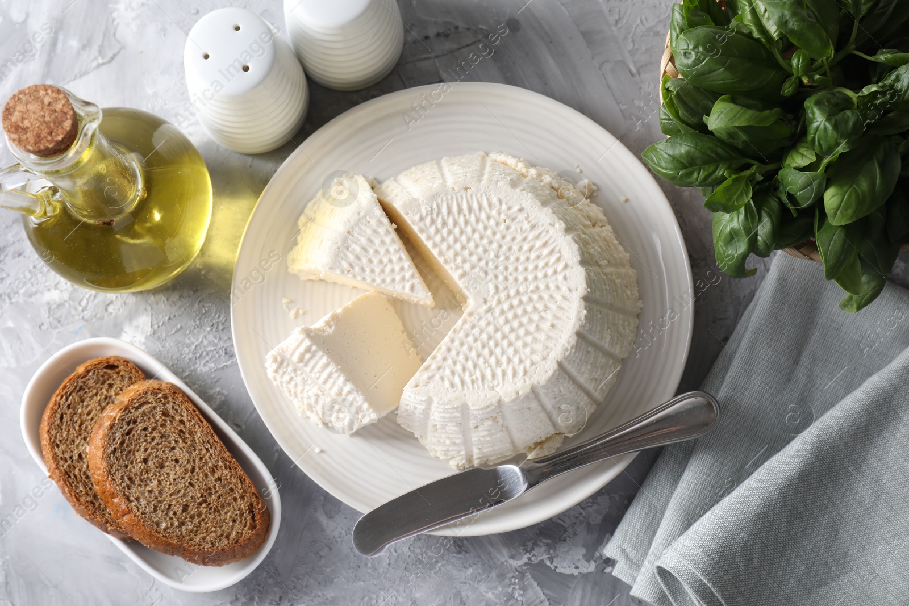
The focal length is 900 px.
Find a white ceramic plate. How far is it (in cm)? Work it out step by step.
Pixel: (388, 155)
Edge pixels: (239, 363), (664, 199)
Apparent span = √((664 - 239)² + (363 - 199)²) = 456 px
Physical span ≈ 25.2 cm
Depth = focal length · physical span / apparent span = 900 · 25.2 / 456 = 49.7 cm
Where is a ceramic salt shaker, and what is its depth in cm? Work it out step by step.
Pixel: (244, 81)
Edge pixels: (211, 13), (276, 146)
Apparent span = √((276 - 211)² + (146 - 13)²) = 148 px
Physical span ≈ 7.6 cm
Depth = focal length · physical span / apparent span = 900 · 7.6 / 148 = 46.2 cm
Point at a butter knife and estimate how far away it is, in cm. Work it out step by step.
Pixel: (527, 473)
Edge pixels: (355, 536), (718, 405)
Apparent span = √((718 - 355)² + (536 - 405)²) = 386 px
Physical span ≈ 20.2 cm
Depth = focal length · physical span / apparent span = 900 · 20.2 / 386 = 47.1 cm
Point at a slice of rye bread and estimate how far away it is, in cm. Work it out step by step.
Pixel: (174, 479)
Edge pixels: (108, 406), (245, 557)
Apparent span = √((245 - 108)² + (557 - 406)²) = 204 px
Physical span ≈ 11.0 cm
Depth = focal length · physical span / apparent span = 900 · 11.0 / 204 = 48.5 cm
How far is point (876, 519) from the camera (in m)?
0.461
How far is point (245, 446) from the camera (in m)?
0.496
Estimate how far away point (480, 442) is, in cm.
47.4
